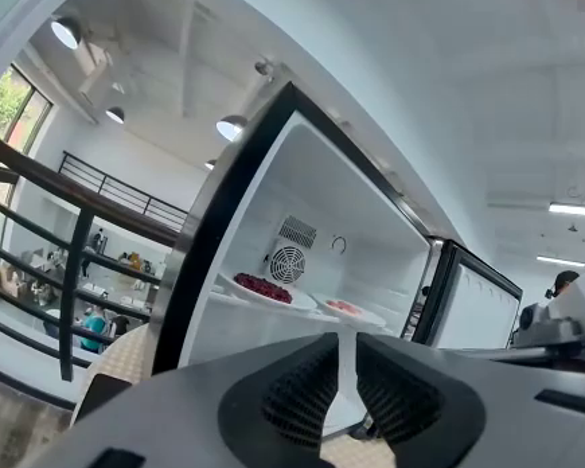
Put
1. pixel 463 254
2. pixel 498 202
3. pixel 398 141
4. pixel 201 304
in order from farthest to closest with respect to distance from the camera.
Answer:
pixel 498 202, pixel 398 141, pixel 463 254, pixel 201 304

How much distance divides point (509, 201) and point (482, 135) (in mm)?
1761

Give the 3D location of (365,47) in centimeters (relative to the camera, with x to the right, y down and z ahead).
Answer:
(46.9, -146.0, 117.1)

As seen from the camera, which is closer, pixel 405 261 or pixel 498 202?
pixel 405 261

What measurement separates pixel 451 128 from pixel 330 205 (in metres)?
2.682

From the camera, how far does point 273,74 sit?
2.369 meters

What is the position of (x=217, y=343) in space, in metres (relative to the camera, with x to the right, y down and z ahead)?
(-0.157, 0.214, 0.382)

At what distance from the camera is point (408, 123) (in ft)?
4.842

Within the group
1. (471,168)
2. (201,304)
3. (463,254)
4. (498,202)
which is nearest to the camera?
(201,304)

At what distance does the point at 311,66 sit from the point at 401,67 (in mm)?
1032

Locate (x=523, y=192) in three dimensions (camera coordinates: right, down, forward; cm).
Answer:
(408.1, -77.7, 212.5)

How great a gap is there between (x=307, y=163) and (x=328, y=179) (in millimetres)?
40

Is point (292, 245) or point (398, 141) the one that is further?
point (398, 141)

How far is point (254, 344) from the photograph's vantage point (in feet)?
1.394

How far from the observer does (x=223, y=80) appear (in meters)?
3.242

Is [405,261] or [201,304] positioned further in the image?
[405,261]

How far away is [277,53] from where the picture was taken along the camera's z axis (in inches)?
41.24

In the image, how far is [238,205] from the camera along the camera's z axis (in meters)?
0.173

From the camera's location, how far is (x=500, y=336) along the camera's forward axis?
13.36 inches

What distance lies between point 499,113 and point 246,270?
339.0 centimetres

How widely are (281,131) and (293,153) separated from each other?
7.0 cm

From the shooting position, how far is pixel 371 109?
4.137 ft

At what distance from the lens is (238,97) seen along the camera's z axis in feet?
11.829
